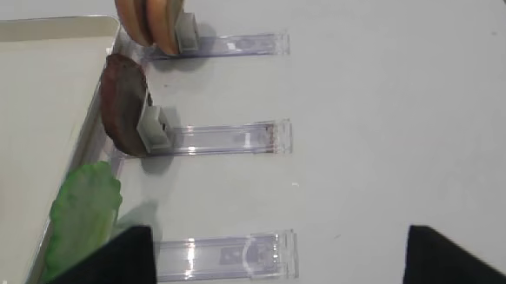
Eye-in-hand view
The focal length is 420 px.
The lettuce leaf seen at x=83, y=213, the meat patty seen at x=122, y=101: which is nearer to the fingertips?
lettuce leaf

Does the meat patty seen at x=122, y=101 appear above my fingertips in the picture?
yes

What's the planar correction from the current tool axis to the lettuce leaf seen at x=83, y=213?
left: 131 mm, then down: 67 mm

